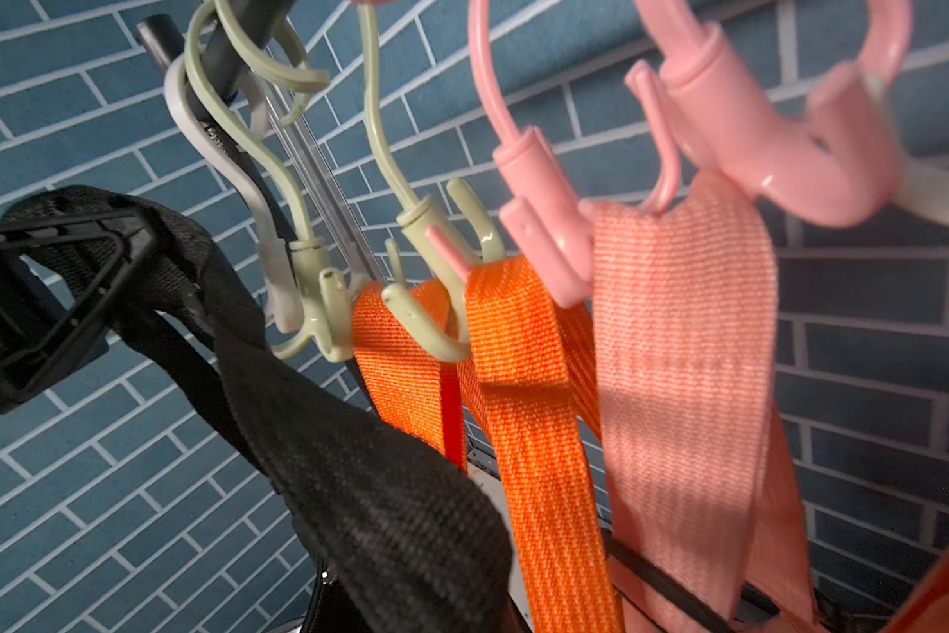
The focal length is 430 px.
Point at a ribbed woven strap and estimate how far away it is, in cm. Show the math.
Location: (526, 378)
Endpoints: (505, 492), (588, 476)
Size in the image = sqrt((588 - 505)^2 + (492 - 476)^2) = 85 px
Real size: about 2.4 cm
Depth = focal length * real size / size in the image = 430 * 2.4 / 85 = 12.1 cm
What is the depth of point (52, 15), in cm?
44.4
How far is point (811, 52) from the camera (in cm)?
19.2
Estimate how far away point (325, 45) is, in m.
0.45
